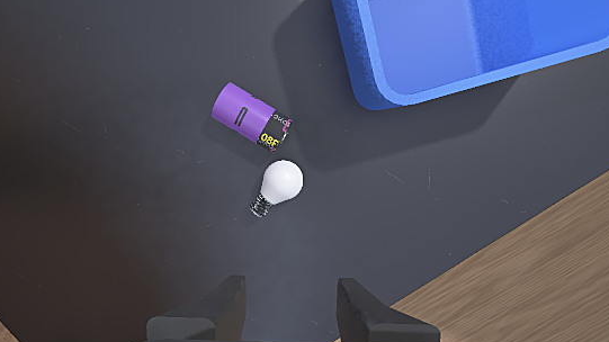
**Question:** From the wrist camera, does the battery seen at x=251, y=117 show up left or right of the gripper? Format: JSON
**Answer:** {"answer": "left"}

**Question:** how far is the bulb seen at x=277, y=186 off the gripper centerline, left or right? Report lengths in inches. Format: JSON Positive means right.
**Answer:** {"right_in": -0.5}

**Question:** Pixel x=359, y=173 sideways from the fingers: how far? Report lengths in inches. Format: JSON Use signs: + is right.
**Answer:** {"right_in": 2.4}

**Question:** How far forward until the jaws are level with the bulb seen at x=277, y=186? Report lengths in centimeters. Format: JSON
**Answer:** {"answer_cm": 15.4}

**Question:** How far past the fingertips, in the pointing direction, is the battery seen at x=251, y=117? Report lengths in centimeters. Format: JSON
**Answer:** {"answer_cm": 15.4}

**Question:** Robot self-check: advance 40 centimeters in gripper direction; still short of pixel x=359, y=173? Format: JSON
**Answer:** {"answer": false}

